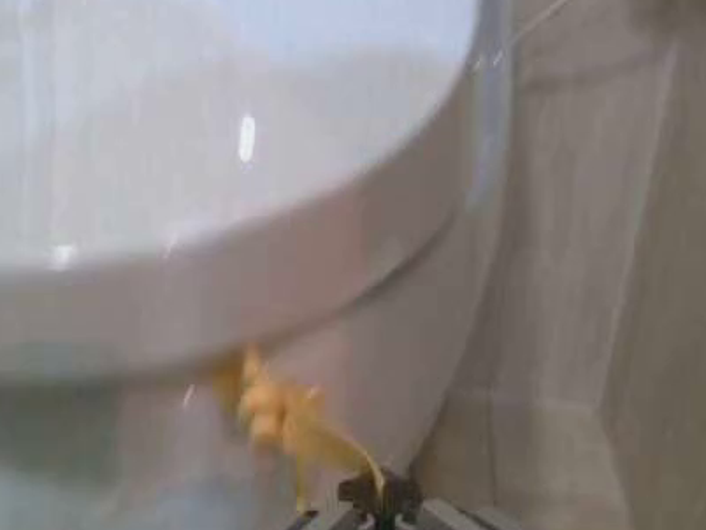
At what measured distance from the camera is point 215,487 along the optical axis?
219 mm

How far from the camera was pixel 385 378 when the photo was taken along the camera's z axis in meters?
0.281

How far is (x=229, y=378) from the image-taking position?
0.710 feet

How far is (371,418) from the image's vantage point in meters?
0.276

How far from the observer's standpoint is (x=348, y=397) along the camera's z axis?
258 mm

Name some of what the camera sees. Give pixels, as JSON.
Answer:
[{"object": "yellow strap", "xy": [285, 420]}]

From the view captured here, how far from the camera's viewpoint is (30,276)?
0.706 feet

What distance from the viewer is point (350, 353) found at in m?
0.255
